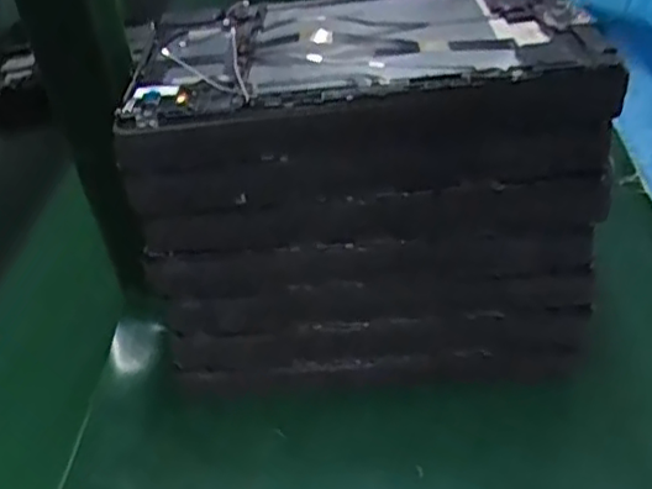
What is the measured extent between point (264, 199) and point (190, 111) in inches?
2.40

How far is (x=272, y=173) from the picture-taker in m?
0.392

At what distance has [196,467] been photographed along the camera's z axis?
1.448ft

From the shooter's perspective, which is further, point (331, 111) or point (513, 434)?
point (513, 434)

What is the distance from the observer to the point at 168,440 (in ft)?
1.490

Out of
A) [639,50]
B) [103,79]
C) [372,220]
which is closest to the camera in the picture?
[372,220]

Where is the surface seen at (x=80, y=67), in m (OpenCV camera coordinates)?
(-0.145, -0.105, 0.444)

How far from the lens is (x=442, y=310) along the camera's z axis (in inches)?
17.24

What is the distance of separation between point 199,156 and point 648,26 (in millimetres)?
663

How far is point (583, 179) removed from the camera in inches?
15.51

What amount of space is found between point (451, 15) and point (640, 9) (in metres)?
0.450

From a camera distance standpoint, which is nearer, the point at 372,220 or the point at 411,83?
the point at 411,83

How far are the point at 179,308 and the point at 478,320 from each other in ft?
0.566

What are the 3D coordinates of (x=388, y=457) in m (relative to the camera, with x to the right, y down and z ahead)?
(0.035, 0.118, 0.427)

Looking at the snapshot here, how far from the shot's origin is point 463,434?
0.438 meters

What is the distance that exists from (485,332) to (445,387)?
43 millimetres

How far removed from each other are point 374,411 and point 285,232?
0.122 m

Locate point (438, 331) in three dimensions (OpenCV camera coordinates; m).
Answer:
(0.066, 0.051, 0.447)

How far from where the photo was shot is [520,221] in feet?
1.321

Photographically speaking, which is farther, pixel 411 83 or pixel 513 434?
pixel 513 434

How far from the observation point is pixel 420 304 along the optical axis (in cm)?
43.6

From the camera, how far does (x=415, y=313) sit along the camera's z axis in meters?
0.440

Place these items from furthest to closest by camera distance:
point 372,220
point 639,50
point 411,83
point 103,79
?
point 639,50, point 103,79, point 372,220, point 411,83
